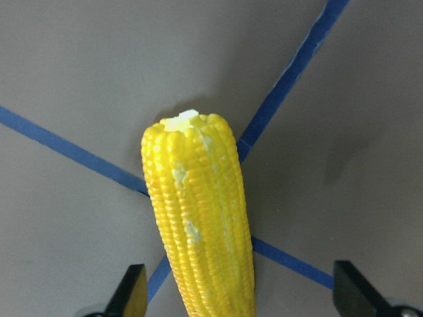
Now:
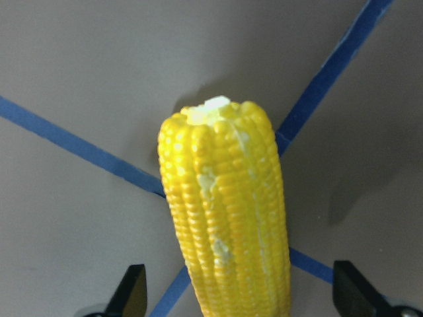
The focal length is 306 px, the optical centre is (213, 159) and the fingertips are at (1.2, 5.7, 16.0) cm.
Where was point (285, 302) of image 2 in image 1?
[249, 279]
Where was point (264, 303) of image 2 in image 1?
[229, 277]
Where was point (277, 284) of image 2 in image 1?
[240, 262]
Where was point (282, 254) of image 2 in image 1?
[244, 237]
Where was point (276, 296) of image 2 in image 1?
[239, 272]
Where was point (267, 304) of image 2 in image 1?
[232, 278]
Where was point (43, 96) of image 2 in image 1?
[44, 110]
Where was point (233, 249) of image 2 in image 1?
[202, 230]
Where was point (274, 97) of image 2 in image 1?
[236, 110]
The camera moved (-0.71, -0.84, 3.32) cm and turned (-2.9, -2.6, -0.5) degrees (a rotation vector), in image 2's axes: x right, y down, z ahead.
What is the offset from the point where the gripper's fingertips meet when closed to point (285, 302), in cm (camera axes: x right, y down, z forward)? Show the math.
In image 1: (249, 279)
Lens distortion: small
Without the rotation = (249, 279) rotated by (2.9, 2.6, 0.5) degrees = (261, 263)
Disparity in y = 263 - 302 = -39 px
Pixels from centre = 263 - 159 = 104 px
Depth = (focal length × move down - pixels from centre × move ahead) / disparity = (306 × (-0.84) - 104 × 3.32) / (-39) = (-257.04 - 345.28) / (-39) = -602.32 / (-39) = 15.4 cm
Right of the camera = (x - centre x) × depth / focal length = (285 - 213) × 15.4 / 306 = 3.6 cm
Down from the camera = (y - centre y) × depth / focal length = (302 - 159) × 15.4 / 306 = 7.2 cm
Offset = (right, down, depth) - fingertips = (3.6, 7.2, 15.4) - (1.2, 5.7, 16.0) = (2.4, 1.5, -0.6) cm
Between the fingers? maybe
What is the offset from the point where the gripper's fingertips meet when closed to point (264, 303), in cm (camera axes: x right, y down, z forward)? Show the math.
In image 1: (229, 277)
Lens distortion: small
Without the rotation = (229, 277) rotated by (2.9, 2.6, 0.5) degrees = (242, 260)
Disparity in y = 260 - 303 = -43 px
Pixels from centre = 260 - 159 = 101 px
Depth = (focal length × move down - pixels from centre × move ahead) / disparity = (306 × (-0.84) - 101 × 3.32) / (-43) = (-257.04 - 335.32) / (-43) = -592.36 / (-43) = 13.8 cm
Right of the camera = (x - centre x) × depth / focal length = (264 - 213) × 13.8 / 306 = 2.3 cm
Down from the camera = (y - centre y) × depth / focal length = (303 - 159) × 13.8 / 306 = 6.5 cm
Offset = (right, down, depth) - fingertips = (2.3, 6.5, 13.8) - (1.2, 5.7, 16.0) = (1.1, 0.8, -2.2) cm
Between the fingers? yes
